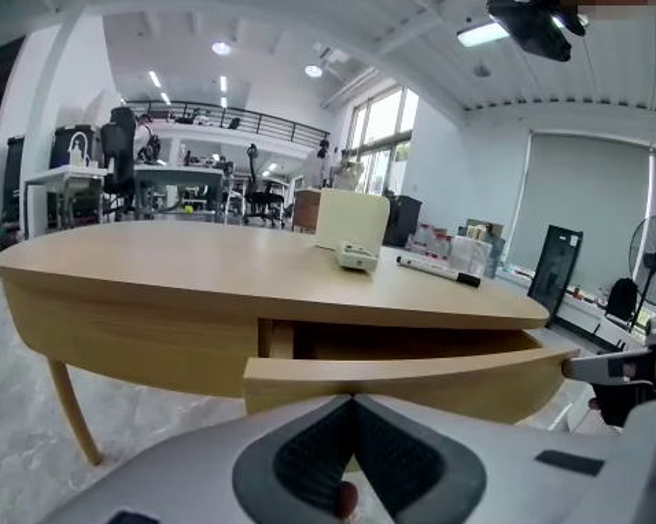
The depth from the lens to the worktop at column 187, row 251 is 0.21 m.
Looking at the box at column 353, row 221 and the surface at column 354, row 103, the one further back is the surface at column 354, row 103.
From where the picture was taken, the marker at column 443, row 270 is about 0.31 m away.
